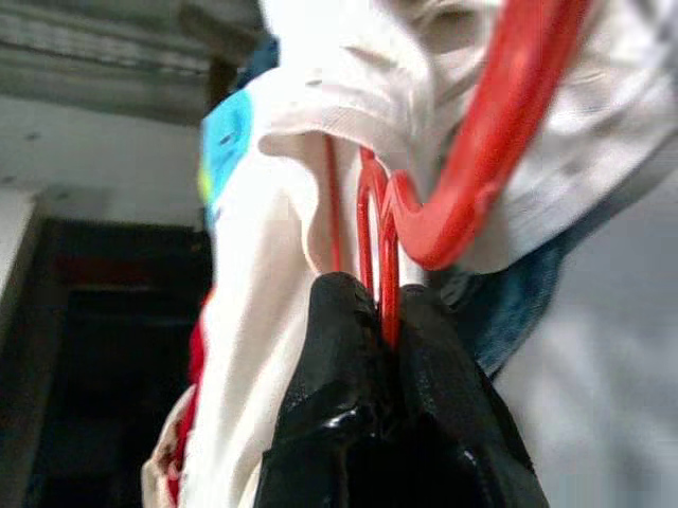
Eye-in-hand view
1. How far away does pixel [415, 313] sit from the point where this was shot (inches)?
about 3.0 inches
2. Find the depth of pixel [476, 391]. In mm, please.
about 63 millimetres
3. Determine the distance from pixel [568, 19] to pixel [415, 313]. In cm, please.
about 4.9 centimetres
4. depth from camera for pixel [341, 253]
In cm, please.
about 15.0 centimetres
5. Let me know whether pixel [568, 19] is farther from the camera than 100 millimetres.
no
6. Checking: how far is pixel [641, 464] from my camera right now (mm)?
about 138 millimetres
